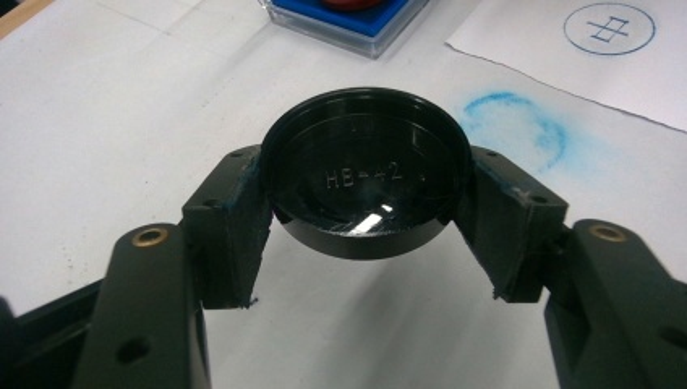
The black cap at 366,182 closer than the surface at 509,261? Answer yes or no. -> no
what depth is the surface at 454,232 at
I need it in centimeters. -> About 14.4 cm.
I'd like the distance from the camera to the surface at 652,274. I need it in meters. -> 0.062 m from the camera.
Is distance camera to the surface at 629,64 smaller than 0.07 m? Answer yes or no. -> no
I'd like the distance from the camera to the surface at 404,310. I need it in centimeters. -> 13.3 cm or so.
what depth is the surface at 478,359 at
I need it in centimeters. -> 12.1 cm from the camera.
